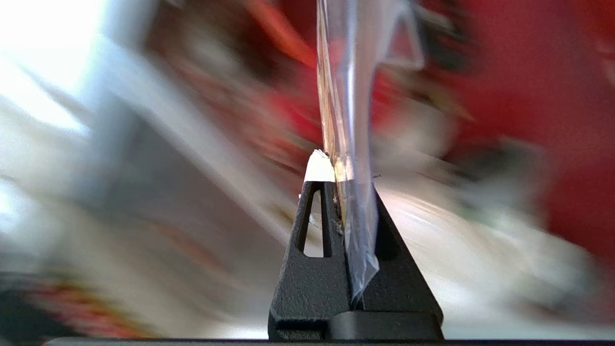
the camera and the point at x=574, y=43 more than 17 centimetres apart? Reply YES or NO.
Answer:
YES
How far is the point at x=534, y=39 from where the picture was taken? In centimetres, please.
Answer:
Roughly 31.5 centimetres
Less than 74 centimetres from the camera: is that where the point at x=551, y=67 is? Reply YES or NO.
Answer:
YES
